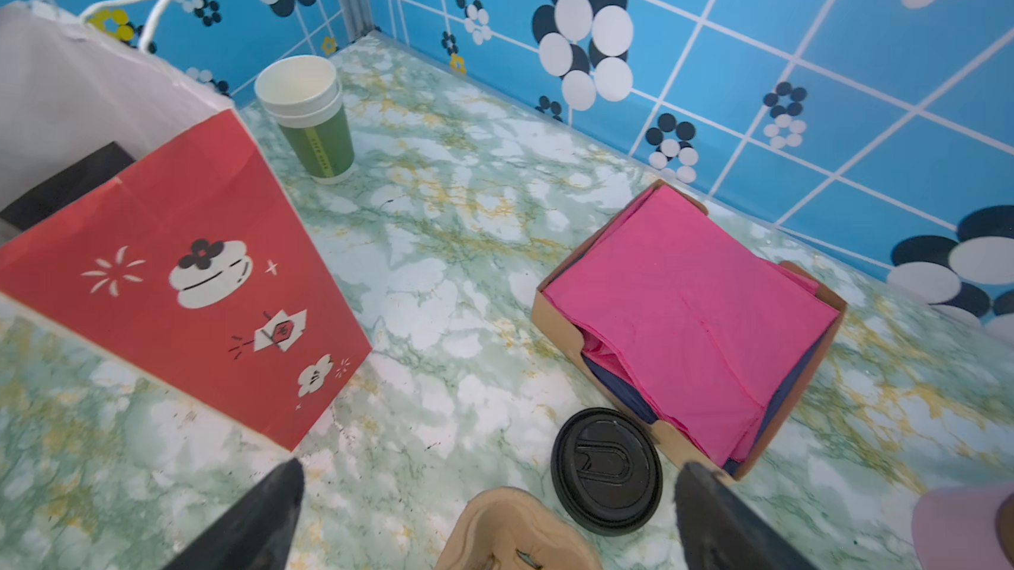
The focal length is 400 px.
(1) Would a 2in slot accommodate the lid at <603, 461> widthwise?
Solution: No.
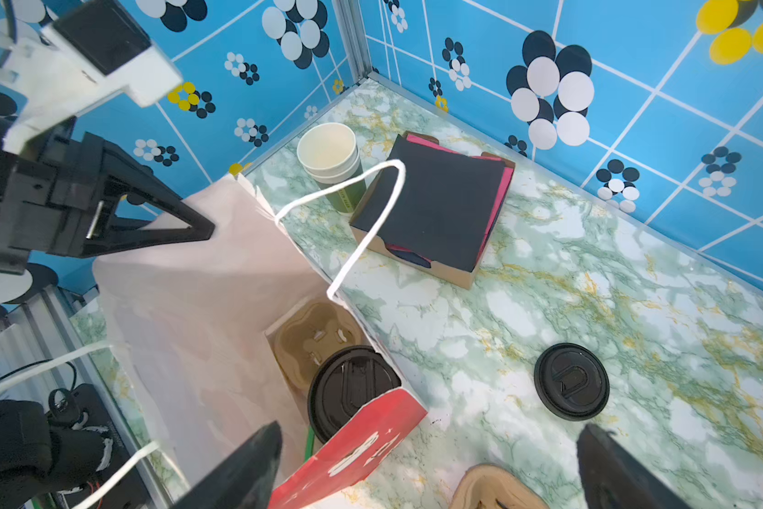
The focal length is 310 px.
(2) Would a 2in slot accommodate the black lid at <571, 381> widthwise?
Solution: No.
